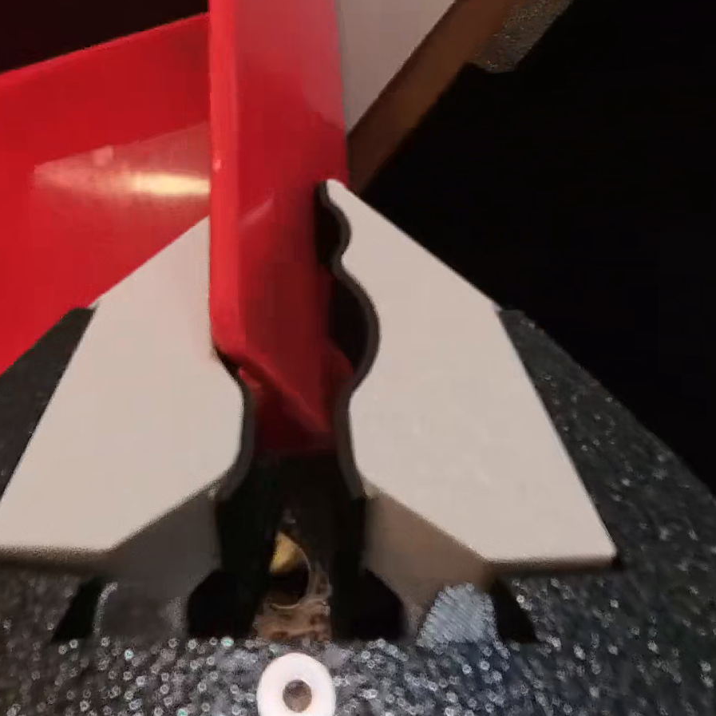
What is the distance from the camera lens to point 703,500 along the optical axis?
7.7 centimetres

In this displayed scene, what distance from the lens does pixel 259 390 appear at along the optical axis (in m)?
0.105

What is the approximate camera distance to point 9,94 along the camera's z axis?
224mm

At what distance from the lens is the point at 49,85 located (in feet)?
0.716

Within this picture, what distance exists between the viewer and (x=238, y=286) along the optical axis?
0.301 feet

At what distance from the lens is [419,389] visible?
3.36 inches

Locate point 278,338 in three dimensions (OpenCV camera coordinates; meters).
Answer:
(-0.014, -0.004, 0.108)

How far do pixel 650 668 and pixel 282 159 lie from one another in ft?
0.303

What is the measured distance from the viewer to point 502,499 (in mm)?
75

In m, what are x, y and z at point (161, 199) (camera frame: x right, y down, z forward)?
(-0.066, -0.053, 0.200)

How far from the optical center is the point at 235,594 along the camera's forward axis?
16.9 centimetres

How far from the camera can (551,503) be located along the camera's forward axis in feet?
0.245

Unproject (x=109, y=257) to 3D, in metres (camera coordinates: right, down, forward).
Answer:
(-0.084, -0.035, 0.203)
